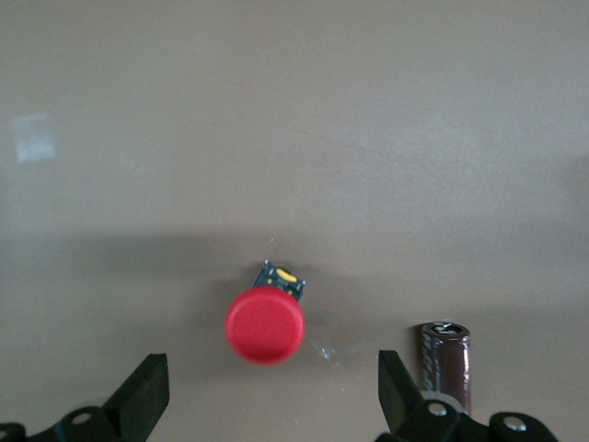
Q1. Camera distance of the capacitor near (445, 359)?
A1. Its depth is about 23.4 centimeters.

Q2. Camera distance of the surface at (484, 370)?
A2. Its depth is about 25.5 centimeters.

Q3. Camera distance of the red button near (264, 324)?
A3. Its depth is about 17.9 centimeters.

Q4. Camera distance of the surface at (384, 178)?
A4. Its depth is about 24.0 centimeters.

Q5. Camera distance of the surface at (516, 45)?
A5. Its depth is about 23.4 centimeters.

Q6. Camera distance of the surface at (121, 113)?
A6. Its depth is about 23.2 centimeters.

